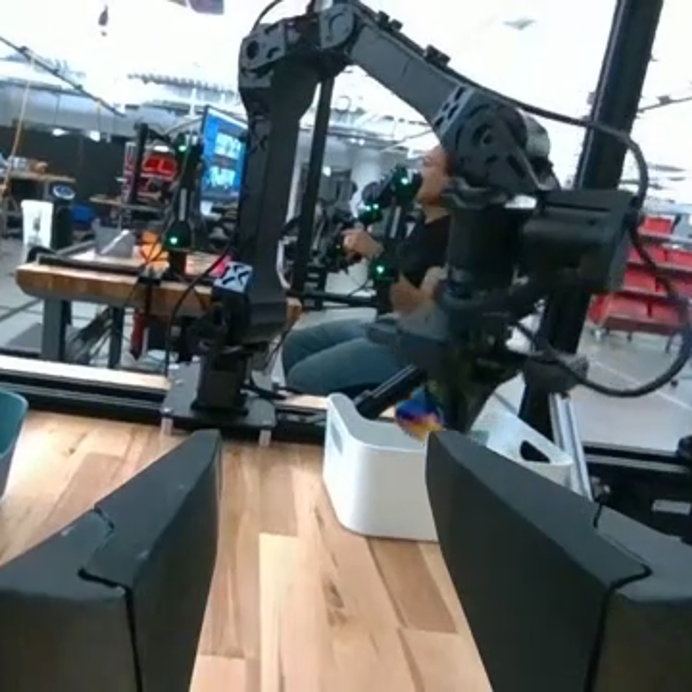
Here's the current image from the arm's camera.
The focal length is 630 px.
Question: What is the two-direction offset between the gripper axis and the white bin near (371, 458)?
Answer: right 0.065 metres, down 0.190 metres

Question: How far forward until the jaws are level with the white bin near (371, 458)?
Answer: 0.334 metres

